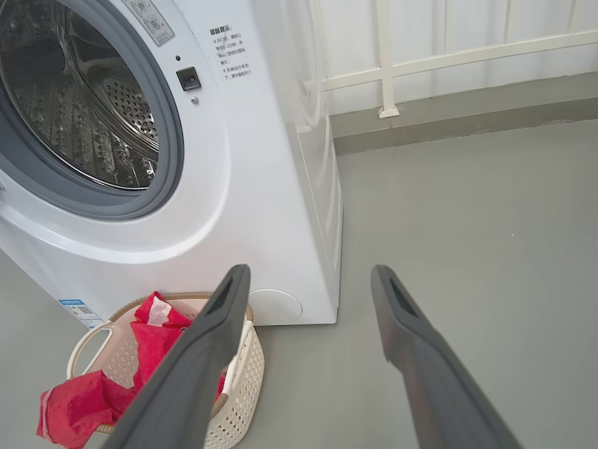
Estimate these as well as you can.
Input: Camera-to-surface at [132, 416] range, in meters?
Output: 0.056 metres
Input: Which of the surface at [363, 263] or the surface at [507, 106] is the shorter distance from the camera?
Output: The surface at [363, 263]
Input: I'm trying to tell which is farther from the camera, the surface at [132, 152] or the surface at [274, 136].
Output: The surface at [132, 152]
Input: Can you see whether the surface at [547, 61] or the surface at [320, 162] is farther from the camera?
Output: The surface at [547, 61]
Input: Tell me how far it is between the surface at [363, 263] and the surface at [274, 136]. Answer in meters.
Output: 0.454 metres
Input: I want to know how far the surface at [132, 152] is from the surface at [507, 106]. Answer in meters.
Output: 1.225 metres
